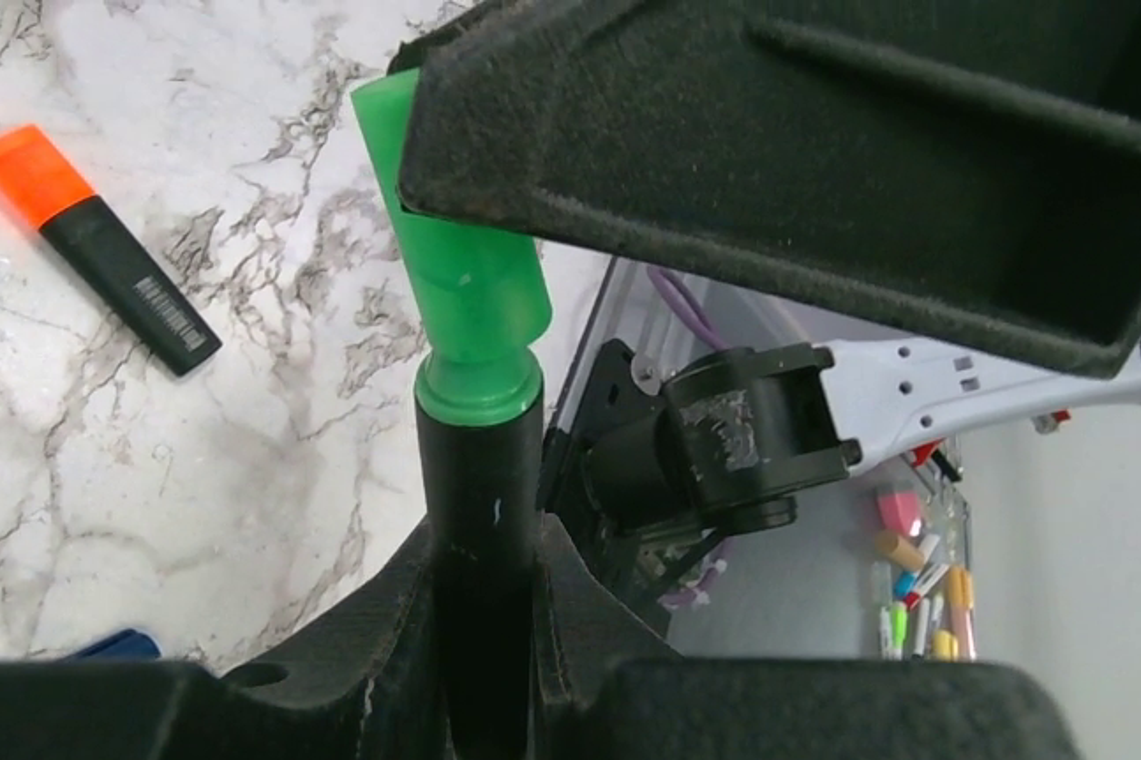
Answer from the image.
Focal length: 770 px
Operator: Taking the highlighter at 46,189 as the fixed target, in which direction, right or left, must the green cap at 473,263 travel within the frame?
Robot: left
Operator: Is the highlighter at 46,189 narrow enough to go between the gripper's fingers at their full opening of 3.8 cm? Answer yes or no.
Robot: yes
Operator: For the highlighter at 46,189 to reach the green cap at 473,263, which depth direction relative to the camera is needed: farther or closer?
Robot: closer
